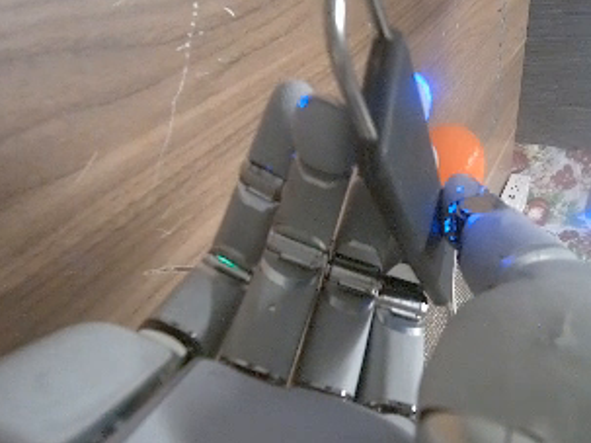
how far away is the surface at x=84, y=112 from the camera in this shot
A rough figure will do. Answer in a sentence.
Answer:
The distance between the camera and the surface at x=84, y=112 comes out to 18 cm.
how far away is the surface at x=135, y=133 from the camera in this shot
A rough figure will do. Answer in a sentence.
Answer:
The distance between the camera and the surface at x=135, y=133 comes out to 20 cm.
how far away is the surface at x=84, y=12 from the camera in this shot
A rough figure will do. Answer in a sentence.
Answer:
The distance between the camera and the surface at x=84, y=12 comes out to 18 cm.
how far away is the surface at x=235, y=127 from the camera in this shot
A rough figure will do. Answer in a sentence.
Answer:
The distance between the camera and the surface at x=235, y=127 comes out to 25 cm.
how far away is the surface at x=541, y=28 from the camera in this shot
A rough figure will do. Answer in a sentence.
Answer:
The distance between the camera and the surface at x=541, y=28 comes out to 173 cm.
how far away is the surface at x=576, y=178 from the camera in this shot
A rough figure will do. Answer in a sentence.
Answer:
The distance between the camera and the surface at x=576, y=178 comes out to 93 cm.
